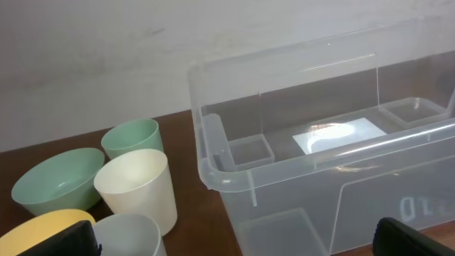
> Would you be wrong to say the green bowl at pixel (54, 188) is in neither the centre nor the right of the picture?
No
> Suppose a camera move to centre the container at pixel (356, 132) is too large. Which side of centre will the container at pixel (356, 132) end up on, right or left?
Left
> If the yellow bowl at pixel (46, 225) were shoved to the left across the picture, would it head toward the edge or the middle?
The edge
